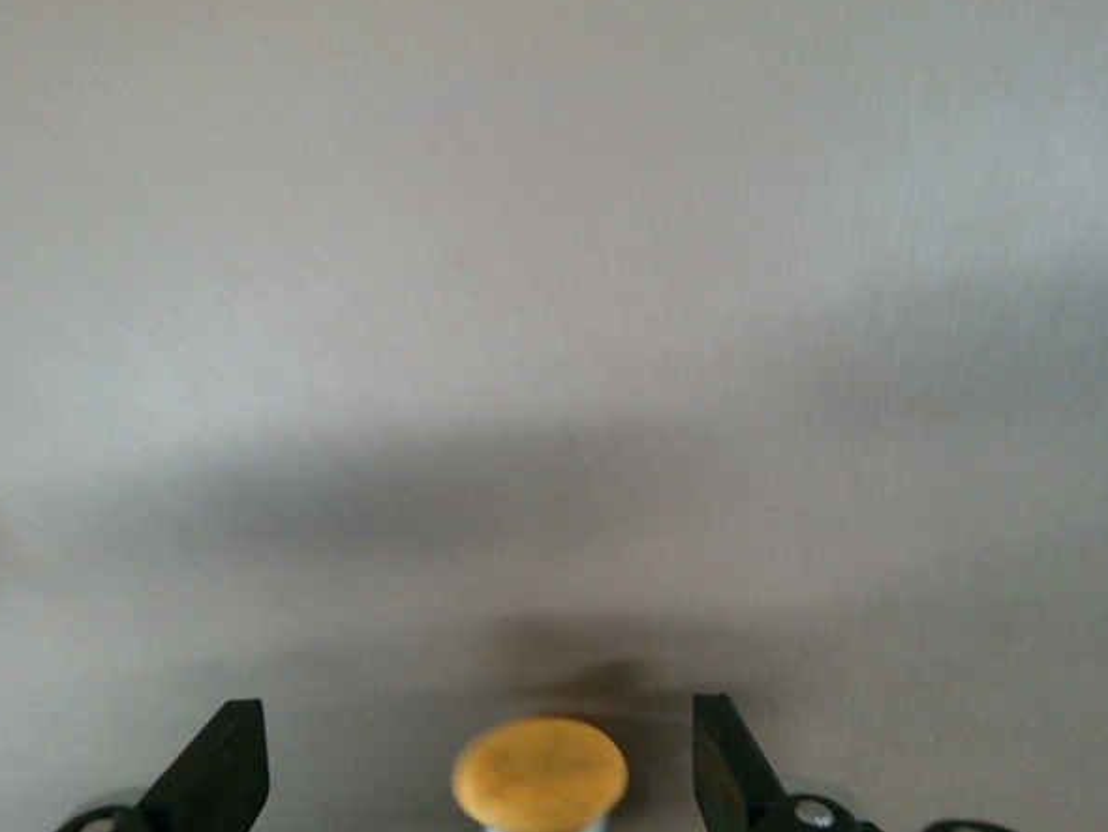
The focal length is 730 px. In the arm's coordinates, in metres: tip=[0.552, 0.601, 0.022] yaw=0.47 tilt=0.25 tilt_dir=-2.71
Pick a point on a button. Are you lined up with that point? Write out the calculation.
Button: pixel (539, 780)
Where the gripper would land: (508, 666)
Offset right in the picture ≈ 0.012 m
Offset up in the picture ≈ -0.020 m
Picture right, in the arm's axes = (cos(yaw), sin(yaw)) = (cos(0.47), sin(0.47)) = (0.892, 0.453)
Picture up, in the arm's axes = (-sin(yaw), cos(yaw)) = (-0.453, 0.892)
Move = offset right × picture right + offset up × picture up = 0.012 × (0.892, 0.453) + (-0.020) × (-0.453, 0.892) = (0.020, -0.012) m
Goal = tip + move = (0.552, 0.601) + (0.020, -0.012) = (0.572, 0.589) m
Length of the move = √(0.020² + (-0.012)²) = 0.023 m
Lined up (within 0.02 m)? 0.023 ≥ 0.02, so no
